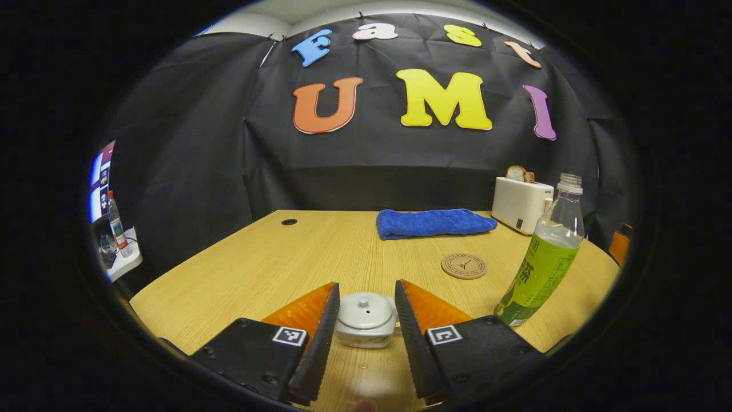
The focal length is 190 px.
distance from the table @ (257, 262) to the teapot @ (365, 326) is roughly 29.1 cm
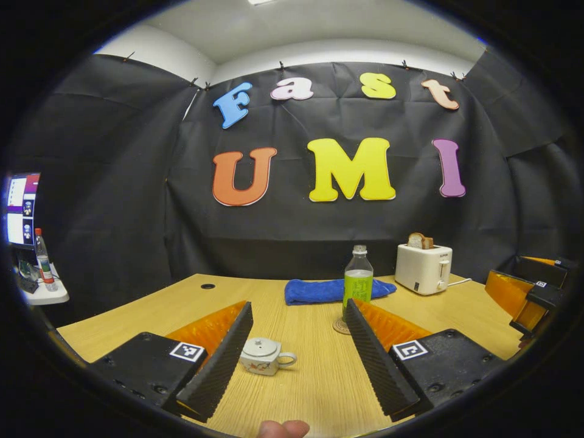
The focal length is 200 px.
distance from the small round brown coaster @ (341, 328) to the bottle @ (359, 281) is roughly 13.6 cm
